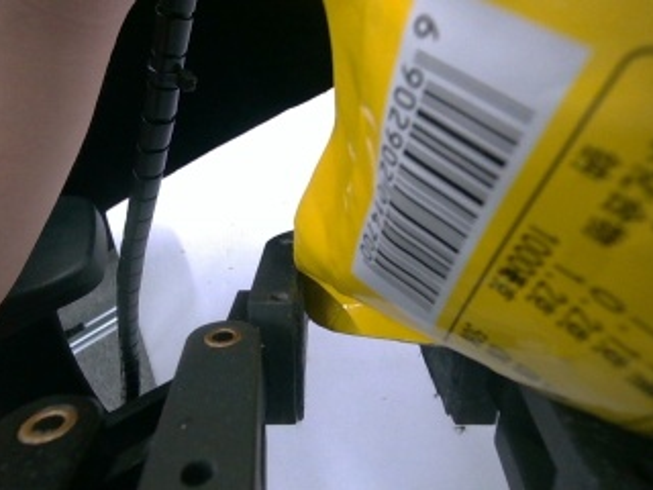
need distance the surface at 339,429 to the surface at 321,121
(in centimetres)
~24.6 cm

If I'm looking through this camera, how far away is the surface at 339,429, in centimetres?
~20.6 cm

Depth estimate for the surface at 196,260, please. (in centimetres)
~30.1 cm

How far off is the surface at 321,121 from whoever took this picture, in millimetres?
~365 mm

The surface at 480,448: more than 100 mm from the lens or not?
yes

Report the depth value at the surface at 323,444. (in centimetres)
~20.4 cm

